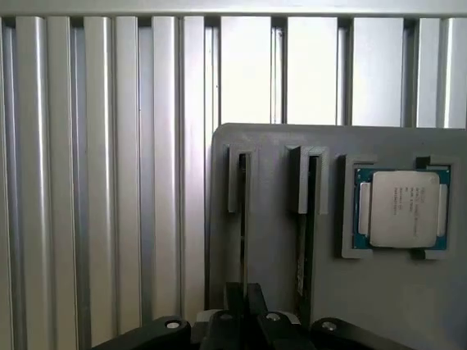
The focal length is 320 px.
Which way sideways should the CPU seen at [401, 208] move so that it sits halfway across the photo horizontally?
left
I need the CPU seen at [401, 208] at the grey holder seen at [269, 263]. Do I move it left or right in the picture?
left
Which way in the image, up or down, should the robot move the CPU seen at [401, 208] to put it at the grey holder seen at [269, 263]?
down
